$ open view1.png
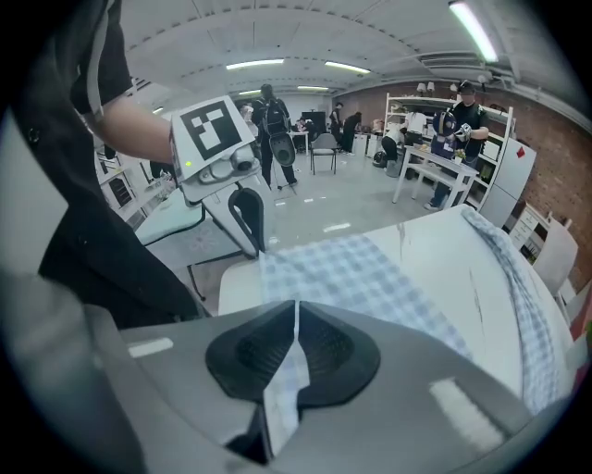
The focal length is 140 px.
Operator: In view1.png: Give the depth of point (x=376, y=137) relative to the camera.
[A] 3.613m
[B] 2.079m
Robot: A
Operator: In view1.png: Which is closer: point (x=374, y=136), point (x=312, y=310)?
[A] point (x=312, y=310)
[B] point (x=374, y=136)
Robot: A
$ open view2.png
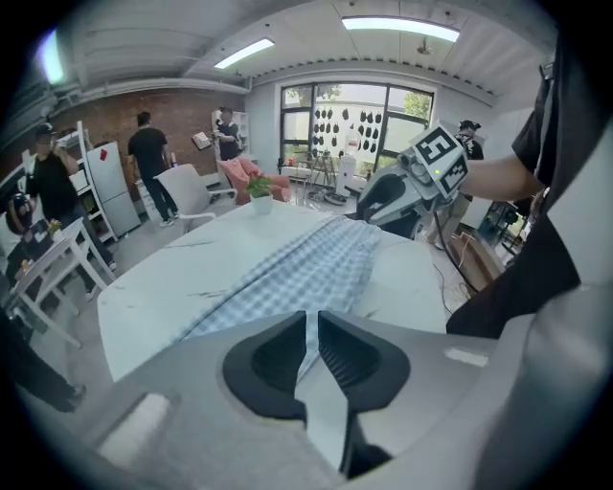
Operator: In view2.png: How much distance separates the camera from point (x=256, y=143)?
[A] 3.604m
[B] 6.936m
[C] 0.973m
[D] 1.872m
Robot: A
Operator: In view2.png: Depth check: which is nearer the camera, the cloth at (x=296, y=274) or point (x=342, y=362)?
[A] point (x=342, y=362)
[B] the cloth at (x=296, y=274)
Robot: A
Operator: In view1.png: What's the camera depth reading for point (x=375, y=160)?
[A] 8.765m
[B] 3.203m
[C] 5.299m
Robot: B
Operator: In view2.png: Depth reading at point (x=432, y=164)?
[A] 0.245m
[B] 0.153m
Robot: B
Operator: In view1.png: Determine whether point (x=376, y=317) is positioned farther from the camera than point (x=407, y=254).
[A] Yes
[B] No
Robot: B
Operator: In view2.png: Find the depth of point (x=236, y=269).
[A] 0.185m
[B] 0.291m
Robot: B
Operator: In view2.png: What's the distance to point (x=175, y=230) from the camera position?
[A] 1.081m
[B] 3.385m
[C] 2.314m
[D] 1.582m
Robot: D
